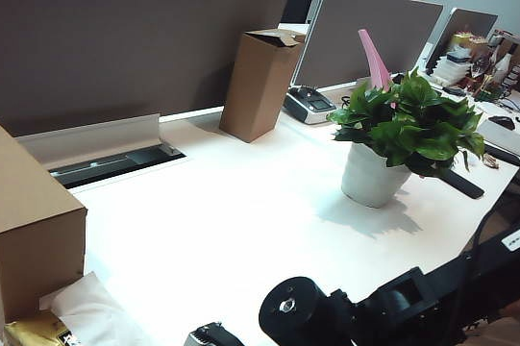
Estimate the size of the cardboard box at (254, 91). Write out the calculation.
Actual span ≈ 26.5 cm
Edge pixels: (239, 138), (276, 29)
Span in the image = sqrt((276 - 239)^2 + (138 - 29)^2) = 115 px
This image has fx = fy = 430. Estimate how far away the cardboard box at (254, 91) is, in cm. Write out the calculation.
Distance from the camera = focal length * actual span / span in the image = 430 * 26.5 / 115 = 99.1 cm
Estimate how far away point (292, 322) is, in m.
0.35
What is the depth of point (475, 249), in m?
0.38
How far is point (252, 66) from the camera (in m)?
1.01
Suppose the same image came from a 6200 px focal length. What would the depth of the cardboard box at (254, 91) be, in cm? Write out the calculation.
Distance from the camera = focal length * actual span / span in the image = 6200 * 26.5 / 115 = 1428.7 cm
